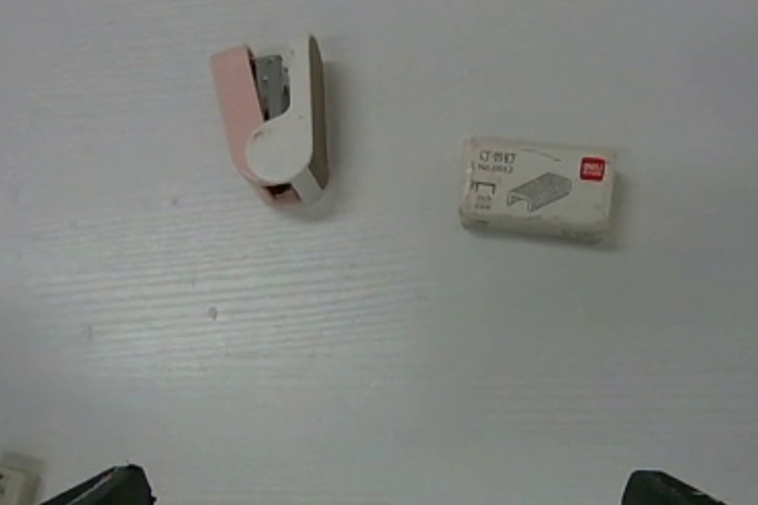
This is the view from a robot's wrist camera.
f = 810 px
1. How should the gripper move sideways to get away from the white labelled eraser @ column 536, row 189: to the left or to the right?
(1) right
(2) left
(2)
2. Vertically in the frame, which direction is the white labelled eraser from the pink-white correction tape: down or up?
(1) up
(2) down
(2)
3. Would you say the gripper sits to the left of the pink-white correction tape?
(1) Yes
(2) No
(2)
